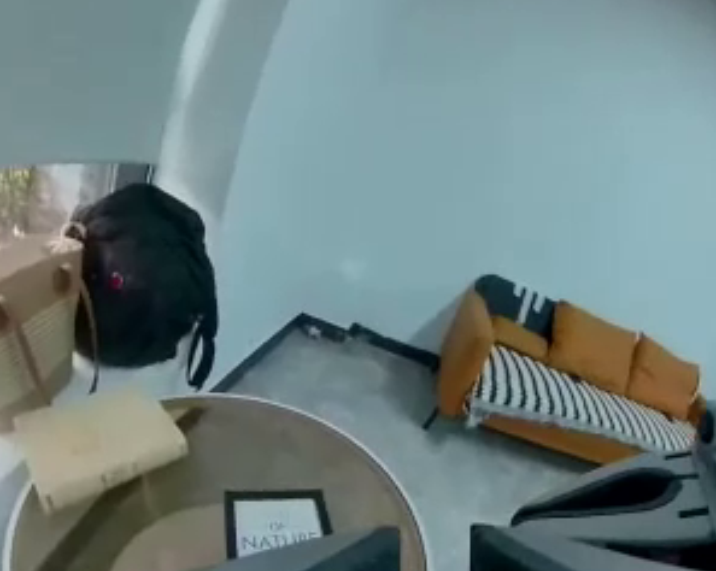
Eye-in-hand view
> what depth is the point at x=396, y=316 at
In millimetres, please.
2162 millimetres
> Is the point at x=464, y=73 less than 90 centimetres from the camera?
No
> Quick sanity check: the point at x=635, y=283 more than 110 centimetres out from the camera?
Yes
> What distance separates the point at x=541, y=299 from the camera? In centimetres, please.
192.5 centimetres
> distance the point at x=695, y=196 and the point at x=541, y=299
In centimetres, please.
117.1 centimetres
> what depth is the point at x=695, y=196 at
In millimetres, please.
1612 millimetres
